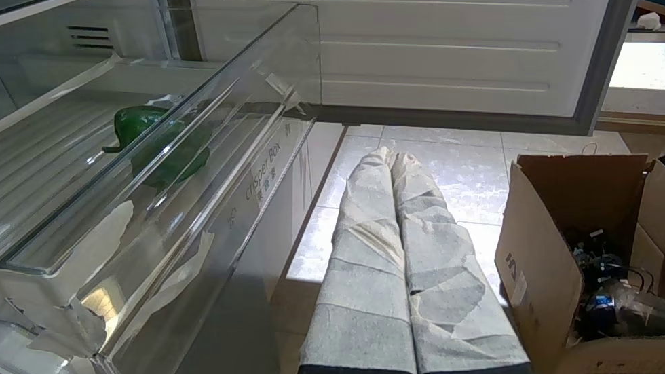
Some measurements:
sensor-to-spot at pixel <379, 39> distance	21.8 inches
the spot at pixel <407, 34> depth	21.4 inches
the spot at pixel <355, 49> camera distance	22.3 inches
the spot at pixel <620, 274> camera range	50.9 inches
farther target (the spot at pixel <383, 13>, the spot at pixel <541, 299>)	the spot at pixel <541, 299>
the spot at pixel <137, 62> observed depth	24.5 inches
distance the spot at pixel <355, 49> to the spot at pixel <407, 34>	2.7 inches
Euclidean distance the spot at pixel <137, 62> to the spot at pixel <620, 274>	54.7 inches
